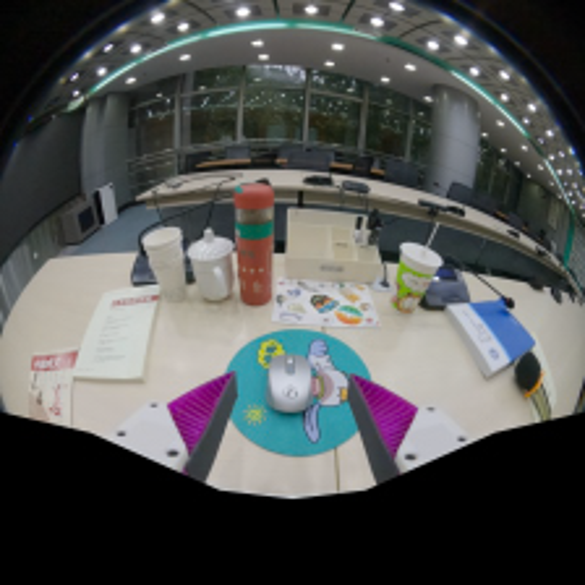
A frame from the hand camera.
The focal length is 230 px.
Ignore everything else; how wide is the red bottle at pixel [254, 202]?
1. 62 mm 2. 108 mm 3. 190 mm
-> 1.
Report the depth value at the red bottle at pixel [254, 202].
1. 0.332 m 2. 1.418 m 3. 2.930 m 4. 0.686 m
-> 1.
